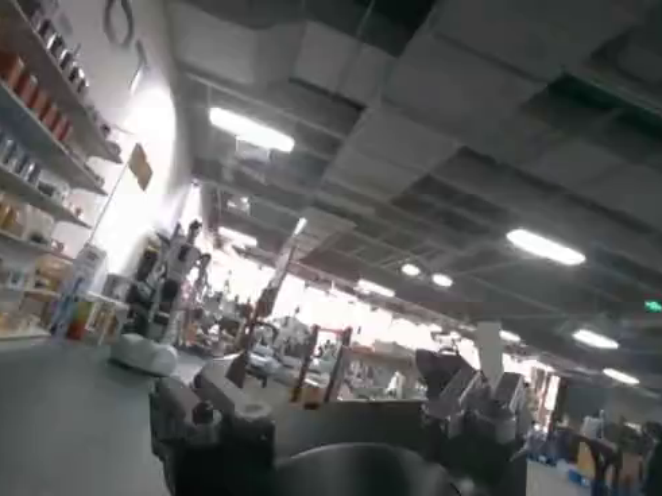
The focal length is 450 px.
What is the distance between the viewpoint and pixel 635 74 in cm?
294.3

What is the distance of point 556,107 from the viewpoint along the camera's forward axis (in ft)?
11.871

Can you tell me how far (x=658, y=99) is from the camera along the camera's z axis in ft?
9.745

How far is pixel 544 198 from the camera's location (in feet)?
15.698

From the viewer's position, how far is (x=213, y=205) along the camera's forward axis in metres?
8.192
